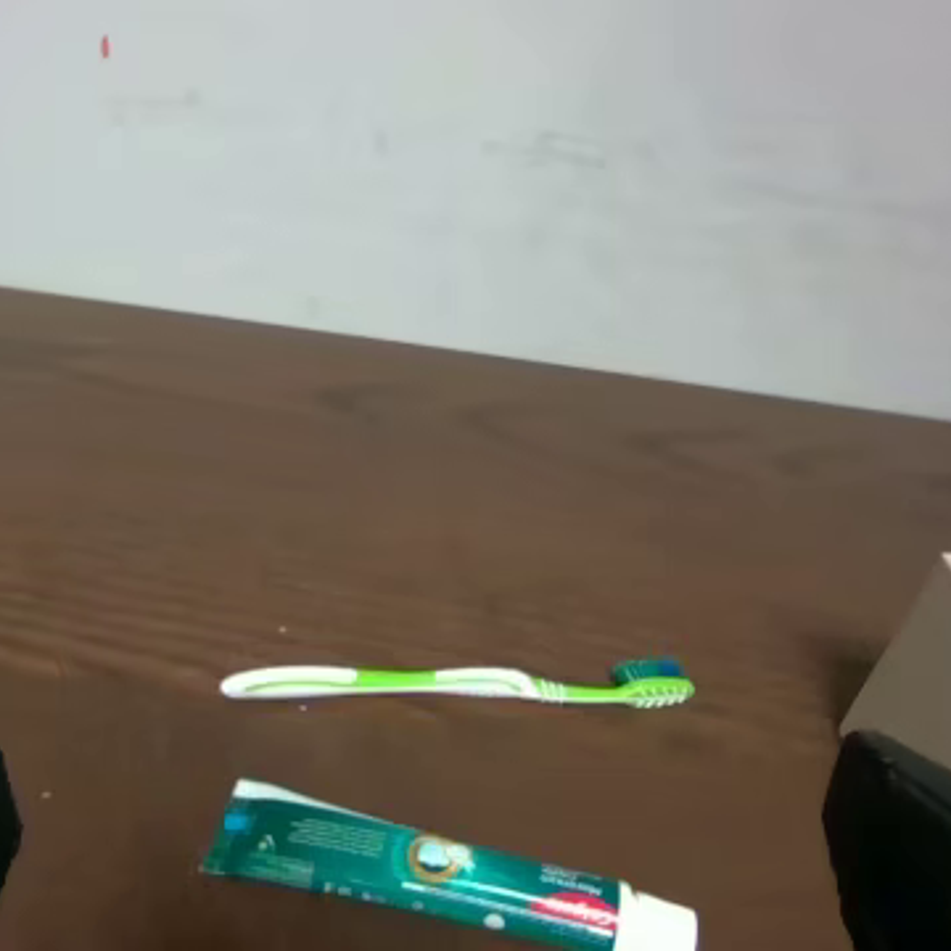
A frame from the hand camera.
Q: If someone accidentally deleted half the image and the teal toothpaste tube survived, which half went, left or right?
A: Right.
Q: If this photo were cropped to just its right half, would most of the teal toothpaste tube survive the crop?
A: No.
